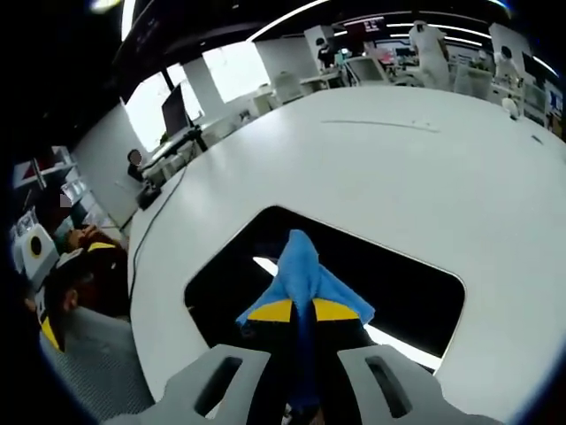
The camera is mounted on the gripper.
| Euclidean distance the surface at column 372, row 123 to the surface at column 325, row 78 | 362.4 cm |
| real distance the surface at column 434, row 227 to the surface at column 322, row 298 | 12.2 cm |
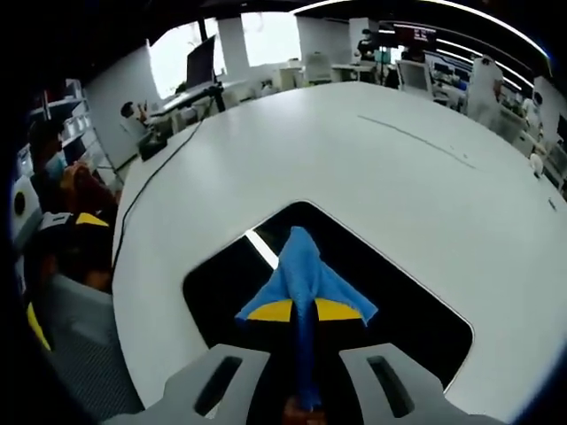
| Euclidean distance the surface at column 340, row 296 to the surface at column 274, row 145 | 27.3 cm |
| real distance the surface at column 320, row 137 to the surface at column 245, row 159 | 13.7 cm |
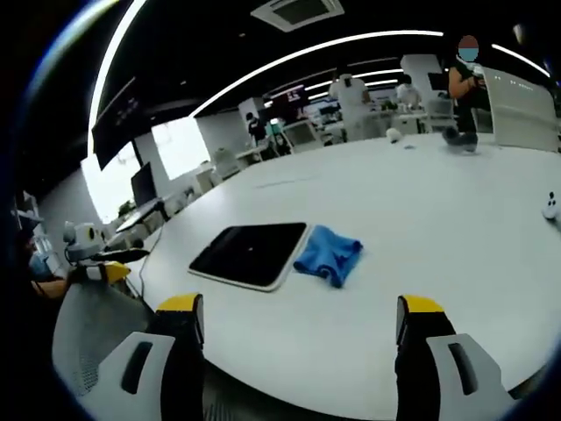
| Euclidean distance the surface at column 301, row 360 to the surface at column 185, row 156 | 578.0 cm |
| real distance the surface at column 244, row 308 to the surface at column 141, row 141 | 566.3 cm |
